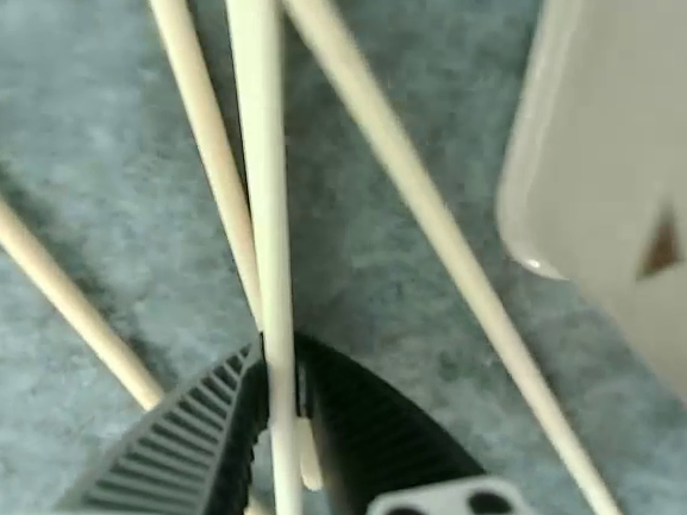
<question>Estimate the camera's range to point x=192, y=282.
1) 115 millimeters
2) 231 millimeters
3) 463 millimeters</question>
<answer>1) 115 millimeters</answer>
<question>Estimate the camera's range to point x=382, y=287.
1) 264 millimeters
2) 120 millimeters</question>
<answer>2) 120 millimeters</answer>
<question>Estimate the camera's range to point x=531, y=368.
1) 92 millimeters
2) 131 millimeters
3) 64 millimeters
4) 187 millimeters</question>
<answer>2) 131 millimeters</answer>
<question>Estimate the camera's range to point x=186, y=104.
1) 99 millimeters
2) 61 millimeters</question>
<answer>1) 99 millimeters</answer>
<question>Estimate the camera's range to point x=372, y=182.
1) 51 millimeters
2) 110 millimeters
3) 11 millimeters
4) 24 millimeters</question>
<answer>2) 110 millimeters</answer>
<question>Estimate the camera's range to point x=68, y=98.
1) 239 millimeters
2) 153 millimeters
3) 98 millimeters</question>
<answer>3) 98 millimeters</answer>
